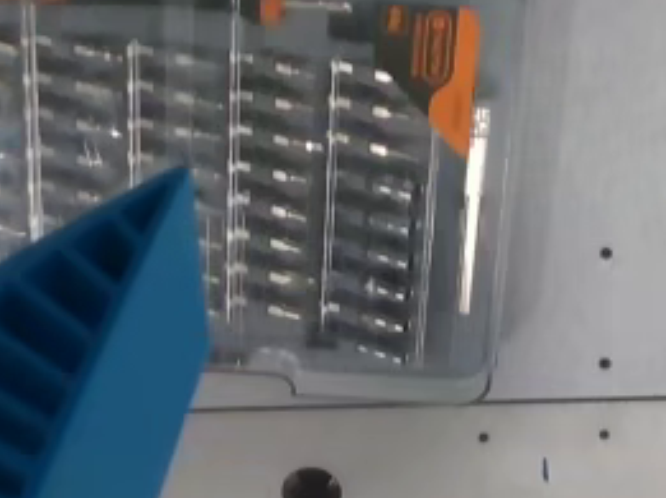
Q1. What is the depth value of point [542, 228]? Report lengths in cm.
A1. 42.8

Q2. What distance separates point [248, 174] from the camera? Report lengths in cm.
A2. 40.5

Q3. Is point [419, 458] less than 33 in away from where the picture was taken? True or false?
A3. true

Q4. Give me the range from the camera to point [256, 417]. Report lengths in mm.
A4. 460

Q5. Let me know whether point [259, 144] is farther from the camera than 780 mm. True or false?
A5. false

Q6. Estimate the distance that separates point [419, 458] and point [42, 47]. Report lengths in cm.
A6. 16.4

